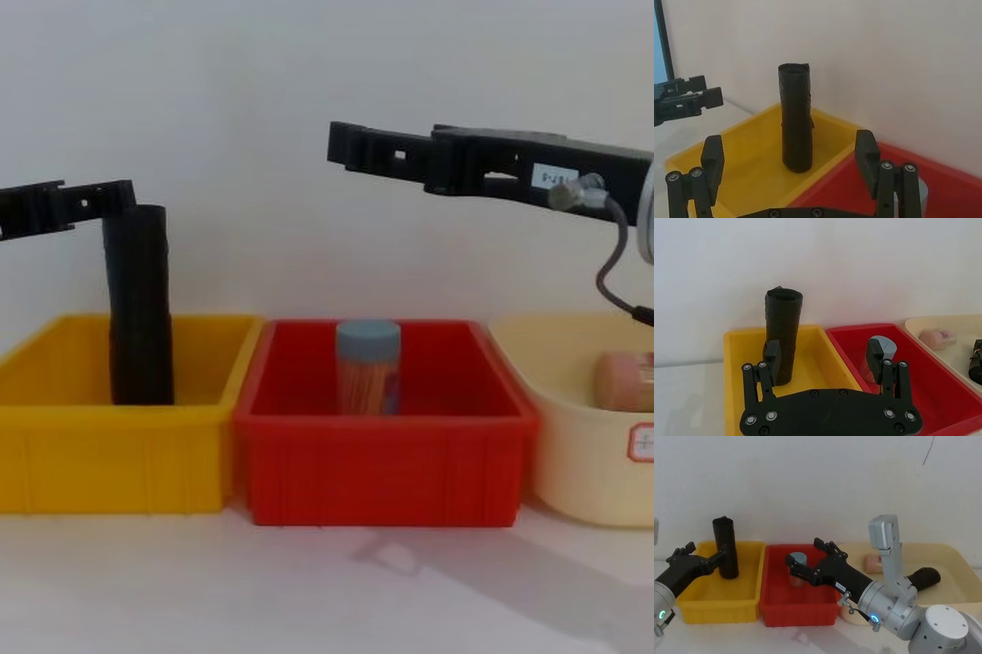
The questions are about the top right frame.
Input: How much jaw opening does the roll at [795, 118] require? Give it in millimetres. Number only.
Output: 42
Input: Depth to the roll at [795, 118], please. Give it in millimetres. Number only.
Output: 438
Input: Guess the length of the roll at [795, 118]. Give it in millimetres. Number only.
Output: 162
